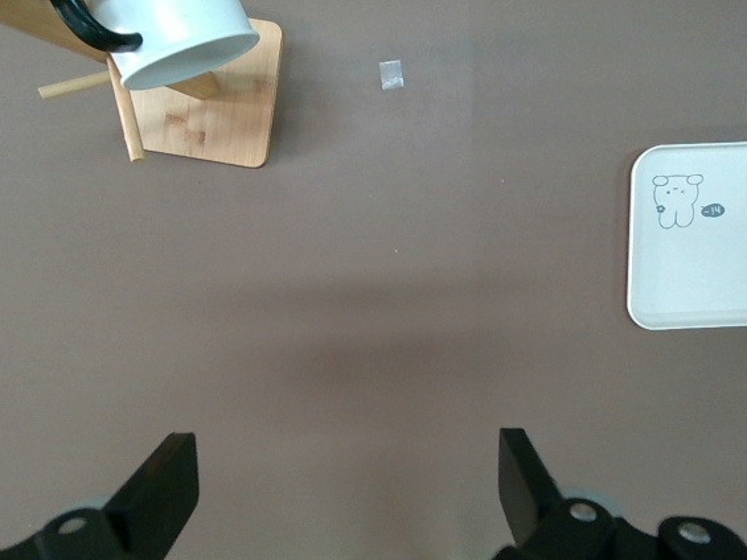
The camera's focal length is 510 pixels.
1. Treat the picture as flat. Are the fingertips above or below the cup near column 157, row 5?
Below
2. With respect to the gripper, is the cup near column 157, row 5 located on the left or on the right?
Left
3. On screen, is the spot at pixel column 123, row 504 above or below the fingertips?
Below
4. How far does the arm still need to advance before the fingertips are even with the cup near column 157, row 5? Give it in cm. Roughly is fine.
15 cm
